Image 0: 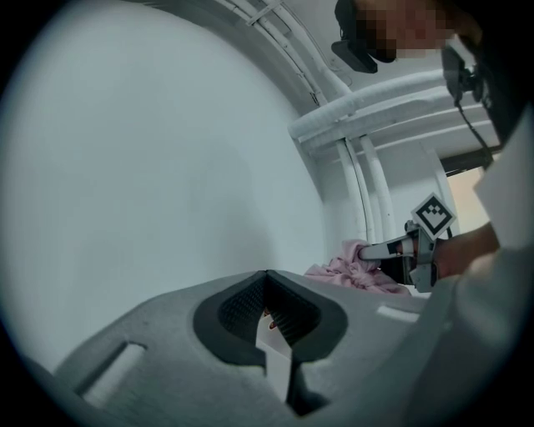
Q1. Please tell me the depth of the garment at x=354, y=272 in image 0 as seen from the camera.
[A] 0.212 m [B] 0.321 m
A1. [A] 0.212 m

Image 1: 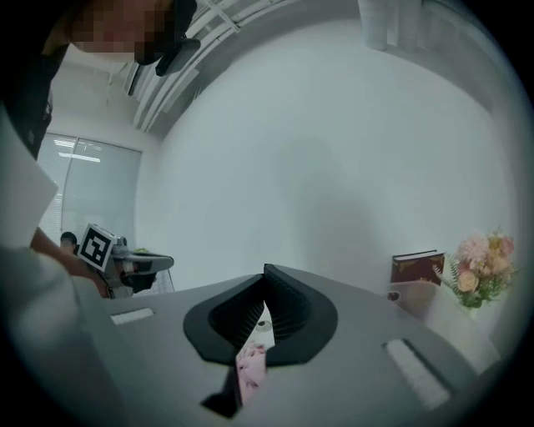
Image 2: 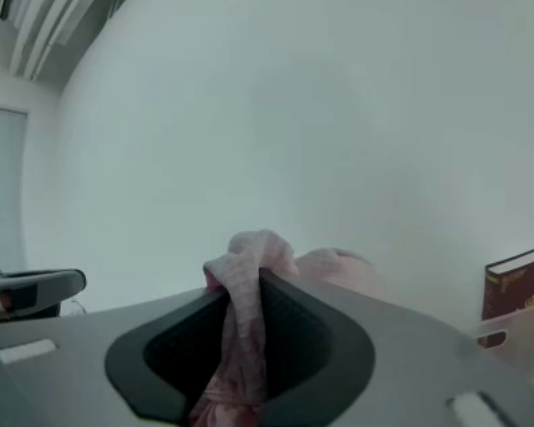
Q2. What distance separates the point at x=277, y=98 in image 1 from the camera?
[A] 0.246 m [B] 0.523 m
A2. [B] 0.523 m

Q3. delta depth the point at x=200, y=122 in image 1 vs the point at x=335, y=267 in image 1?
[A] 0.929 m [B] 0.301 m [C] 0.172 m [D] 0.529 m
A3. [D] 0.529 m

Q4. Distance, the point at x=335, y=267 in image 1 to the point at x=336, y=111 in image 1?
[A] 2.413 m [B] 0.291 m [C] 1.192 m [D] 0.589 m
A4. [D] 0.589 m

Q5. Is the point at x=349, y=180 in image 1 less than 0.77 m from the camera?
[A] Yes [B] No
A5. [A] Yes

